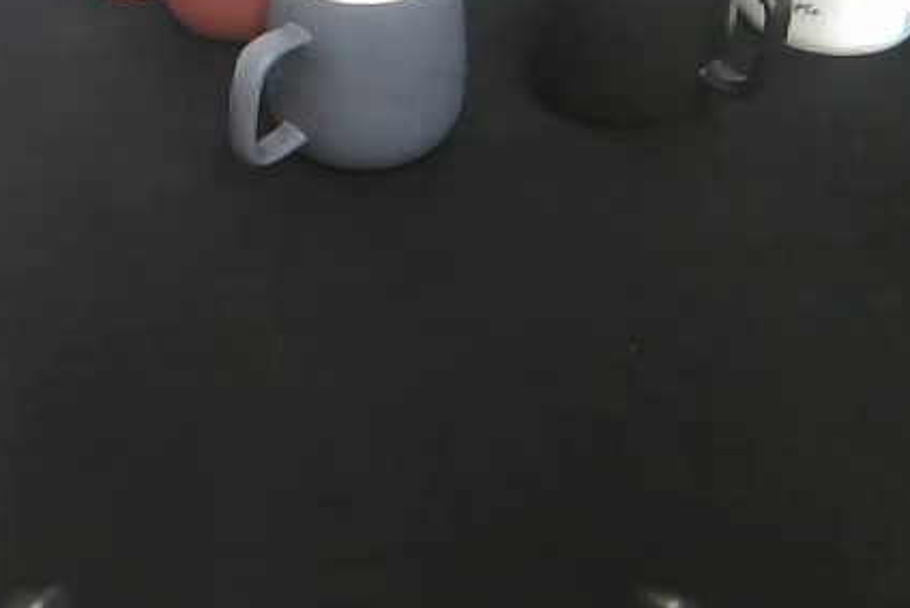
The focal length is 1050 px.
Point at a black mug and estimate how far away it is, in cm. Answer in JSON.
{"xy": [634, 35], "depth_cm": 45.1}
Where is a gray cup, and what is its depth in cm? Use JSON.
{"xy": [357, 65], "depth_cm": 43.7}
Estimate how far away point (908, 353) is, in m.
0.381
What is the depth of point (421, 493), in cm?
34.6
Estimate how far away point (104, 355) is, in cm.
39.3
